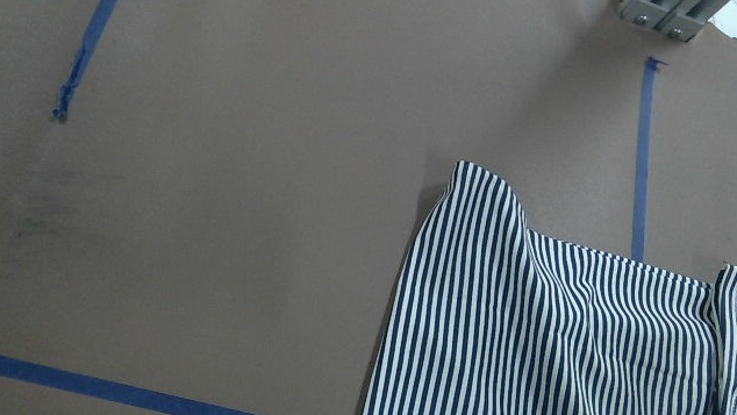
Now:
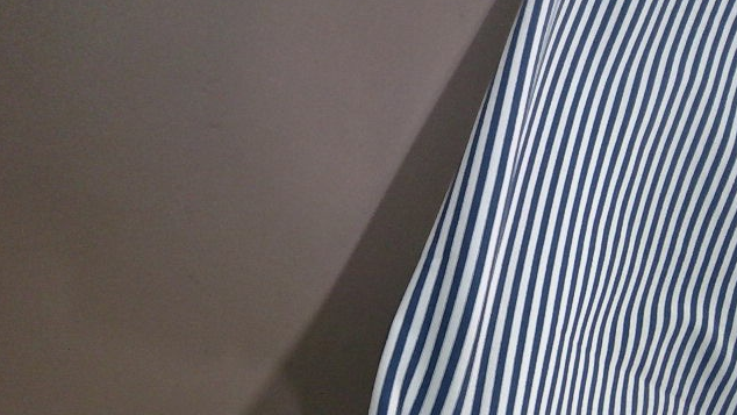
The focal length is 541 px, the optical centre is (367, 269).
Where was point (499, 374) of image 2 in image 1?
out of view
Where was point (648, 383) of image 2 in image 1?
out of view
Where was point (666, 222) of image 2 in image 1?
out of view
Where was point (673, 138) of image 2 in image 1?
out of view
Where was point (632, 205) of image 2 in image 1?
out of view
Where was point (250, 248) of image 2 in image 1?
out of view
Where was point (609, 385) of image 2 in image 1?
out of view
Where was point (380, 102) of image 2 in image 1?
out of view
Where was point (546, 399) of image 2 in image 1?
out of view
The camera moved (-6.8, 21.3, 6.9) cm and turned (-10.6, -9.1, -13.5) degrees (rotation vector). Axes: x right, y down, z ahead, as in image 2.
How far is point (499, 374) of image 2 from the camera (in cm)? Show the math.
In image 1: out of view, so can't triangulate
Depth ~ 21.7 cm
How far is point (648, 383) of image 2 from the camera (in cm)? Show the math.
In image 1: out of view, so can't triangulate
Depth ~ 24.5 cm
